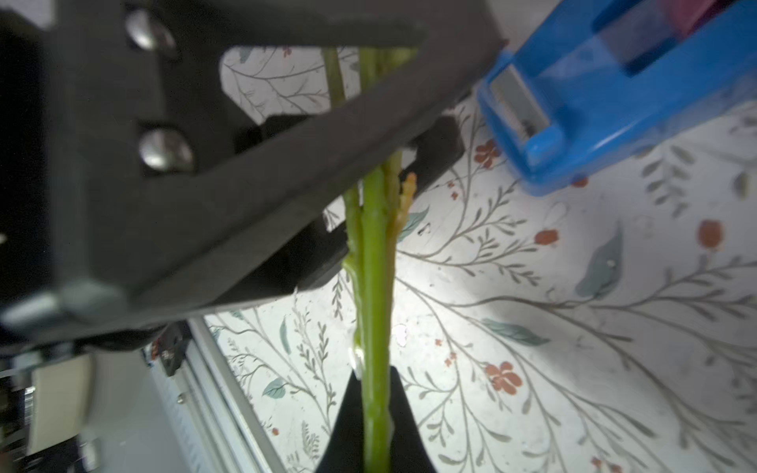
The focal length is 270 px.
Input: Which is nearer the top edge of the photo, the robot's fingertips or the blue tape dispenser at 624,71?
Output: The blue tape dispenser at 624,71.
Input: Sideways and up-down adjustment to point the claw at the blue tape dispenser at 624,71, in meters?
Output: Right: 0.077 m; up: 0.093 m.
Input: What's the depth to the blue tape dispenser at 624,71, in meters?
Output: 0.082 m.
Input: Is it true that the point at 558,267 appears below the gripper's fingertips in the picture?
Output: No.
